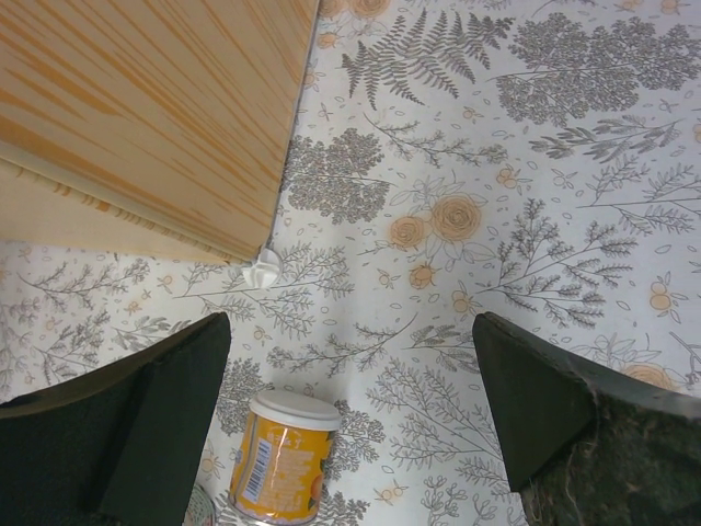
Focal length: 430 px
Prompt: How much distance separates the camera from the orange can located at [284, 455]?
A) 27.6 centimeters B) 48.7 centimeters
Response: A

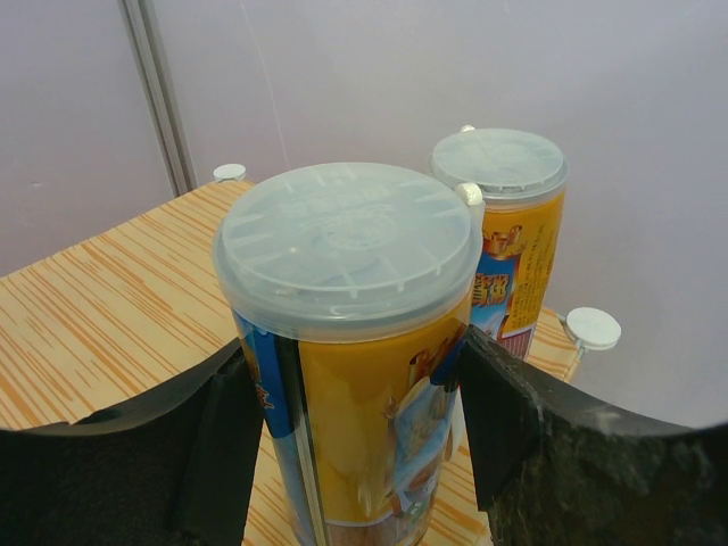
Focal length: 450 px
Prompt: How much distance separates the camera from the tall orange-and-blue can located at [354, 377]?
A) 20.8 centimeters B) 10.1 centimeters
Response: B

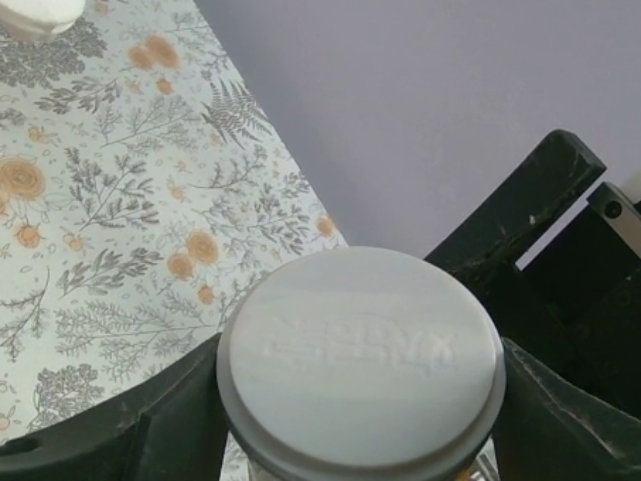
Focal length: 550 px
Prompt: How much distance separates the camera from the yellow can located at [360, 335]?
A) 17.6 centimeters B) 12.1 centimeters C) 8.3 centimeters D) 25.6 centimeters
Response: B

